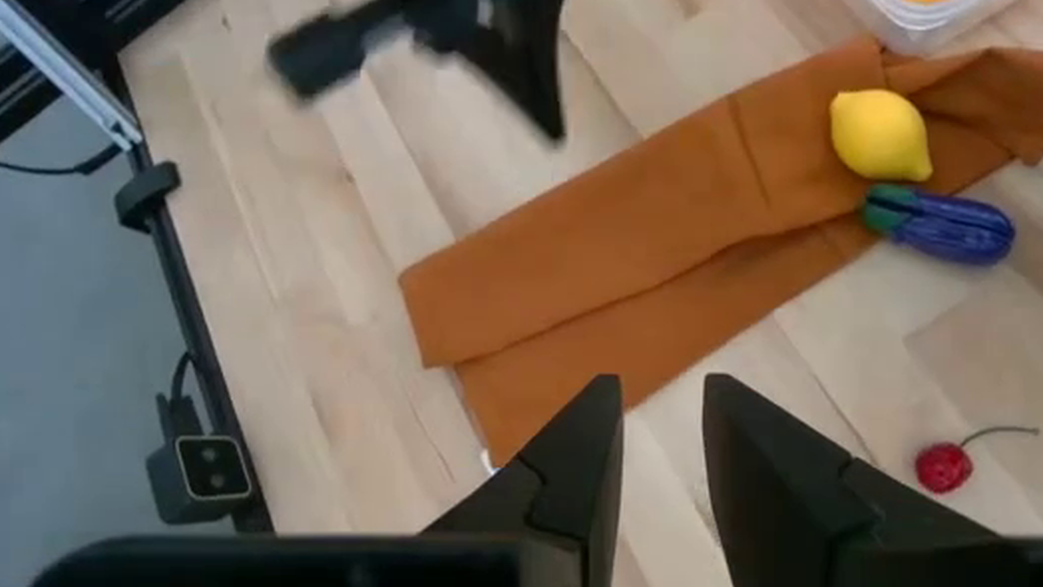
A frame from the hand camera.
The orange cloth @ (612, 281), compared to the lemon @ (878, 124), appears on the left side in the image.
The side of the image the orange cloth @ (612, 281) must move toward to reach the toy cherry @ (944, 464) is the right.
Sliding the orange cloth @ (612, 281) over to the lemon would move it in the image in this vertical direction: up.
